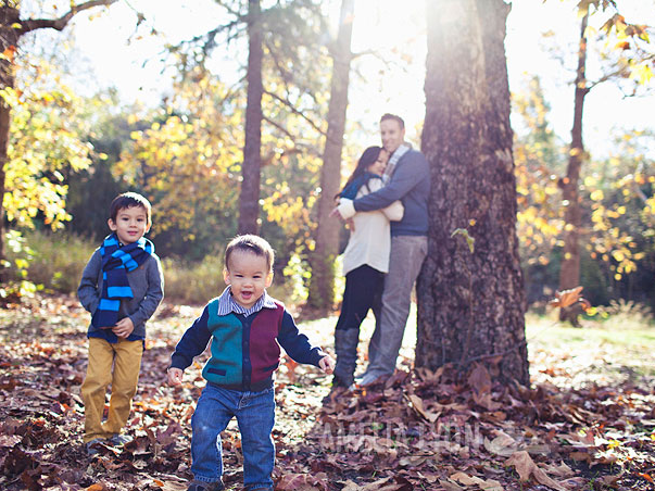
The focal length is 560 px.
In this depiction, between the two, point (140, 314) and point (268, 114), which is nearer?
point (140, 314)

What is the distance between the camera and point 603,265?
103 ft

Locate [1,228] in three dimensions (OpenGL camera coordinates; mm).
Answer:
(-5796, 300, -9973)

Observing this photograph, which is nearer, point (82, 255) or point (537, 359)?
point (537, 359)

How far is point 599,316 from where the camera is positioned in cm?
2174

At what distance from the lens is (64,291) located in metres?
13.1

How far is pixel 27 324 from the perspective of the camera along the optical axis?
7987mm

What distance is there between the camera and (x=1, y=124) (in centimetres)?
948

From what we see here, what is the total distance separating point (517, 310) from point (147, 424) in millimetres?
3032

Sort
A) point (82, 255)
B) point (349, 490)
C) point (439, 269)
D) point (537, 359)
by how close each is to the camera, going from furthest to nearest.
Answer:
point (82, 255) > point (537, 359) > point (439, 269) > point (349, 490)

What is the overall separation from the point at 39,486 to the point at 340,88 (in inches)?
450

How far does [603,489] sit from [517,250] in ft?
7.39

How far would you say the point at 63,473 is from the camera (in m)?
2.76

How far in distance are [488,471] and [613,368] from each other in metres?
4.33

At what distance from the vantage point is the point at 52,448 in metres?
3.15

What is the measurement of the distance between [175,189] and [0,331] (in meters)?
9.46

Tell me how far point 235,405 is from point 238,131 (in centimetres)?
1323

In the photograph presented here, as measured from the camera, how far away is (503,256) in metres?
4.68

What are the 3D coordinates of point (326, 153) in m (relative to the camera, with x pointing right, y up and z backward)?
(-0.02, 2.17, -13.20)

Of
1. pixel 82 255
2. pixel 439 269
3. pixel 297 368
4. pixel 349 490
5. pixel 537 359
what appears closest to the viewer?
pixel 349 490

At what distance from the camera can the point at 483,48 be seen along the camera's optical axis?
191 inches

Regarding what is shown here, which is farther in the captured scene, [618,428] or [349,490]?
[618,428]

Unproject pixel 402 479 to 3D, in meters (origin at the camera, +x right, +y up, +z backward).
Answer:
(0.38, -1.20, -2.85)
